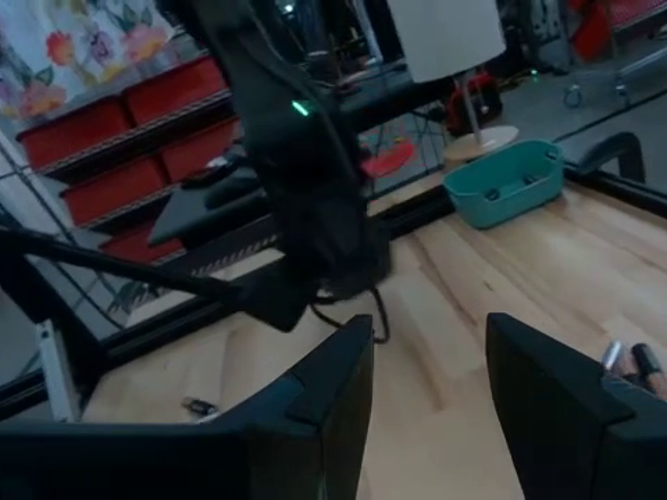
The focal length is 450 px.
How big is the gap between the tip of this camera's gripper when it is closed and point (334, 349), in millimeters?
31

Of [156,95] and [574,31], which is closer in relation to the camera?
[156,95]

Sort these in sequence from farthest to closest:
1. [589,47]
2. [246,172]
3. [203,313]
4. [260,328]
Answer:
[589,47] → [246,172] → [203,313] → [260,328]

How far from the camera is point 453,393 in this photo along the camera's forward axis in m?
0.377

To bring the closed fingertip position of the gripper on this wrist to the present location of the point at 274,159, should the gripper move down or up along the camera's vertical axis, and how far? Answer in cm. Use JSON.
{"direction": "up", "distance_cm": 8.5}

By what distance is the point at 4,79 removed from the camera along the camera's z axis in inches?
87.26

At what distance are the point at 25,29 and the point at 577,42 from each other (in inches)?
129.14

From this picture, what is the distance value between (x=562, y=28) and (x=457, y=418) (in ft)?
12.215

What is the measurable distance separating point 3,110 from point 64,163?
1.047 feet

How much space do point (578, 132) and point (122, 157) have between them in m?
2.735

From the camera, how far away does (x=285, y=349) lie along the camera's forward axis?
542 millimetres

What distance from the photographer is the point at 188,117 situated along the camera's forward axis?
2.428 metres

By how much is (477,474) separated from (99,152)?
100.50 inches

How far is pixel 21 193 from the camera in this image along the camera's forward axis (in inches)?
100.12

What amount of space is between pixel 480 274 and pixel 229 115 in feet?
7.394

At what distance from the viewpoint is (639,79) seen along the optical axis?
3.049 metres

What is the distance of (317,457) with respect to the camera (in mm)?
57

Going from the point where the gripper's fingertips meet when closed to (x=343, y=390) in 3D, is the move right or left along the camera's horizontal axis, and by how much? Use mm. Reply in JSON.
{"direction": "left", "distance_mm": 21}

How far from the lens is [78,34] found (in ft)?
7.118

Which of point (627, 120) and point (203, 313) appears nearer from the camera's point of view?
point (203, 313)

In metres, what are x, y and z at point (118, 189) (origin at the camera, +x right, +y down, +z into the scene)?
(-1.145, -0.325, 2.565)

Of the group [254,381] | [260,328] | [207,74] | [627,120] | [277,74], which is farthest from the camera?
[627,120]

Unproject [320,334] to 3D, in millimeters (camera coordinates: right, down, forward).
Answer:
(-14, 99, 538)

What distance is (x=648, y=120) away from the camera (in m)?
2.544

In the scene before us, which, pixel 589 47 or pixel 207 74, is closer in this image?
pixel 207 74

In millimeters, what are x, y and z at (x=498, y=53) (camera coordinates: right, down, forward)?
(258, -308, 684)

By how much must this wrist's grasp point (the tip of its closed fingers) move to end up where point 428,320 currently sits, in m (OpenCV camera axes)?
(0.080, 0.056, 0.369)
